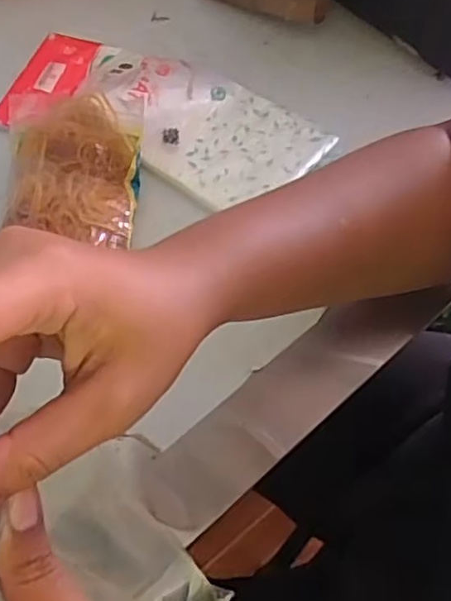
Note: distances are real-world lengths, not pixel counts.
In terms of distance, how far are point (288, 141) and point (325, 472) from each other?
9.98 inches

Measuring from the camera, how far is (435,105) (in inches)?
18.85

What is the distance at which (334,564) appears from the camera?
1.657ft

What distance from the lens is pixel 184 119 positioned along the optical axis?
461 millimetres

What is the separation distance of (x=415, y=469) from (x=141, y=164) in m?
0.312

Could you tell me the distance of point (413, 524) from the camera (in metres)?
0.510

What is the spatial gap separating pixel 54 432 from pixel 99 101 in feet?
0.936

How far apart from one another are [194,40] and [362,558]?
42.7 centimetres

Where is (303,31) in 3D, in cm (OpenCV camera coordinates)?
(6.4, -22.4, 50.8)

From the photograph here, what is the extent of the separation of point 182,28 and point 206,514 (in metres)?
0.441

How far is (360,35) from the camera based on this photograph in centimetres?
50.1

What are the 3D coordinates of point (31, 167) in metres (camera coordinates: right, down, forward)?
(-0.132, -0.091, 0.425)

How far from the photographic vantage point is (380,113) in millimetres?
480

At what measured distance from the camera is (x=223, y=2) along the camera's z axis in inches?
20.75

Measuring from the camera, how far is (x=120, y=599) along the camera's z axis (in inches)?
22.97

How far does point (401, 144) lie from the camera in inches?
14.42

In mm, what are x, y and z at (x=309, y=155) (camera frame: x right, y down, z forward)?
(60, -105, 452)
